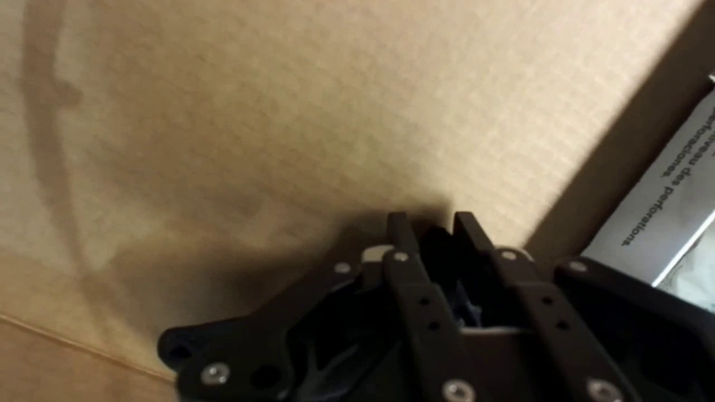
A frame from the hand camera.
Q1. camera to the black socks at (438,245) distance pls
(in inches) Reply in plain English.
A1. Depth: 6.5 in.

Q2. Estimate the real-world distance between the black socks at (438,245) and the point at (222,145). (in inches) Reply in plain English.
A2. Best guess: 3.7 in.

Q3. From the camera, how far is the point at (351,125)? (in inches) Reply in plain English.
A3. Maybe 6.3 in.

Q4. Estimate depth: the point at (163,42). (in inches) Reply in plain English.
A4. The point at (163,42) sits about 5.7 in away.

